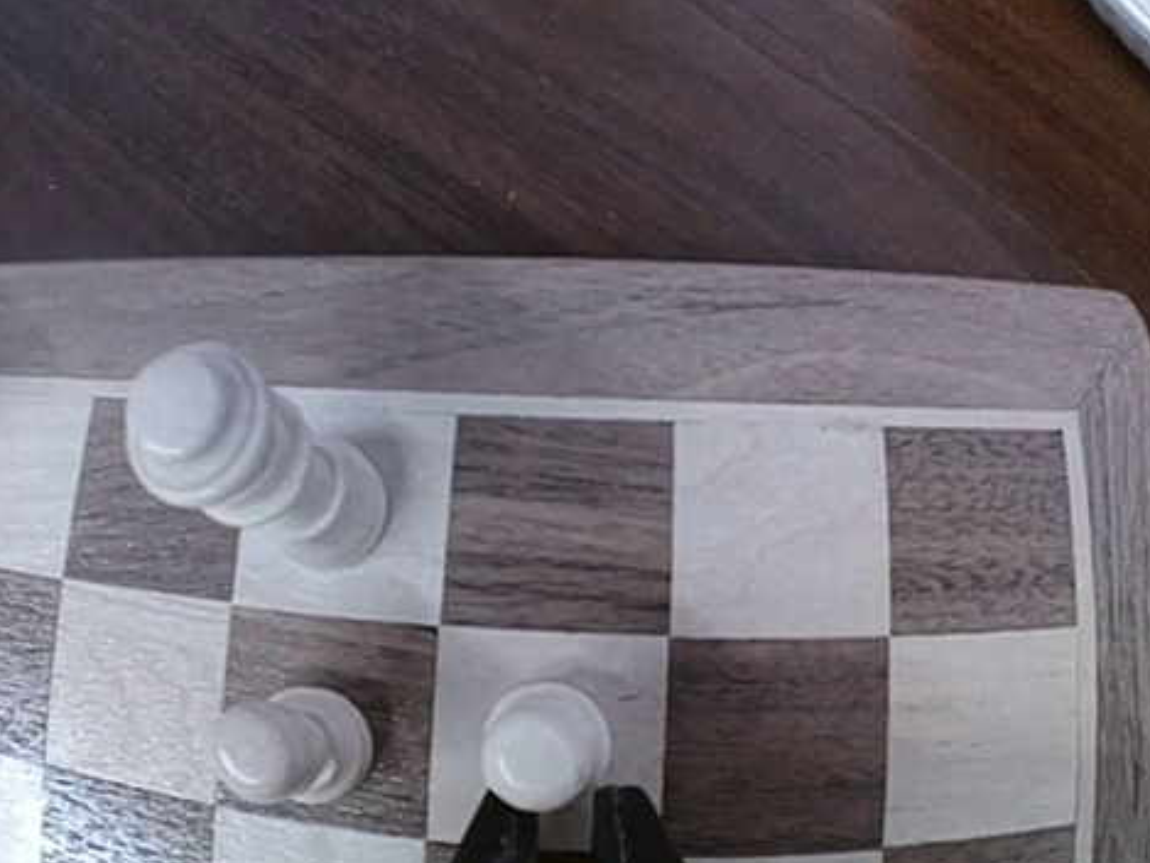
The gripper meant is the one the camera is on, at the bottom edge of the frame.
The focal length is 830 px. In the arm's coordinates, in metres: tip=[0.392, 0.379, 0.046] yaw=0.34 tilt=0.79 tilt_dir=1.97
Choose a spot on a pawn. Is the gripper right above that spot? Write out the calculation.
Pawn: at (545, 741)
Going straight down, the gripper lands at: (568, 818)
Gap right in the image ≈ -0.001 m
Gap up in the image ≈ 0.013 m
Image right, in the arm's axes = (cos(yaw), sin(yaw)) = (cos(0.34), sin(0.34)) = (0.943, 0.333)
Image up, in the arm's axes = (-sin(yaw), cos(yaw)) = (-0.333, 0.943)
Move = gap right · image right + gap up · image up = -0.001 · (0.943, 0.333) + 0.013 · (-0.333, 0.943) = (-0.005, 0.012) m
Goal = tip + move = (0.392, 0.379) + (-0.005, 0.012) = (0.387, 0.391) m
Distance to move = √((-0.005)² + 0.012²) = 0.013 m
Lined up (within 0.02 m)? 0.013 < 0.02, so yes
